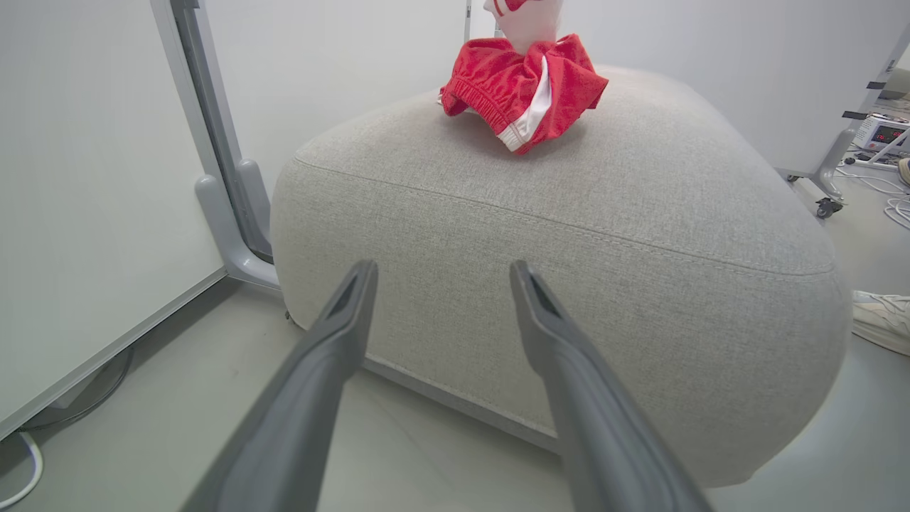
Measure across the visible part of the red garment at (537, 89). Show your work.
Real span ≈ 12.5 cm
Opposite edges: (463, 47), (580, 114)
Apparent span = sqrt((580 - 463)^2 + (114 - 47)^2) = 135 px
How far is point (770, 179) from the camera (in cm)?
30.9
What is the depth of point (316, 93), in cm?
71.8
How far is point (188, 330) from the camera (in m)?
0.592
